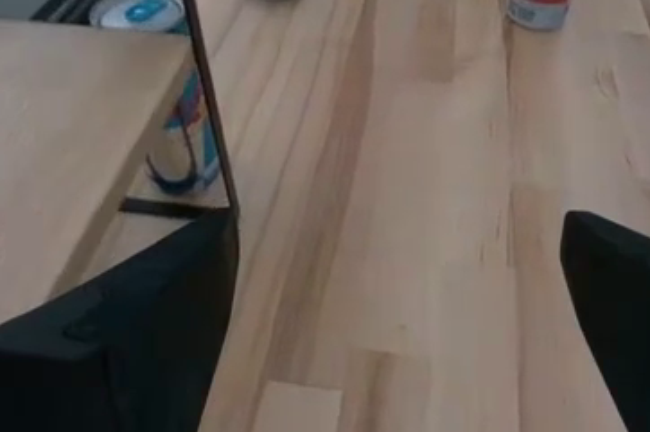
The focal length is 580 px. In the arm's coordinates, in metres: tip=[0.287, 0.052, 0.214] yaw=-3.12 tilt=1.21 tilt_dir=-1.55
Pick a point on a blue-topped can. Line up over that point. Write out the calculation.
Blue-topped can: pixel (140, 8)
Where the gripper would land: below the image
Offset right in the image ≈ -0.135 m
Offset up in the image ≈ 0.225 m
Image right, in the arm's axes = (cos(yaw), sin(yaw)) = (cos(-3.12), sin(-3.12)) = (-1.000, -0.022)
Image up, in the arm's axes = (-sin(yaw), cos(yaw)) = (0.022, -1.000)
Move = offset right × image right + offset up × image up = -0.135 × (-1.000, -0.022) + 0.225 × (0.022, -1.000) = (0.140, -0.222) m
Goal = tip + move = (0.287, 0.052) + (0.140, -0.222) = (0.427, -0.170) m
Length of the move = √(0.140² + (-0.222)²) = 0.262 m
Already lined up (within 0.02 m)? 0.262 ≥ 0.02, so no
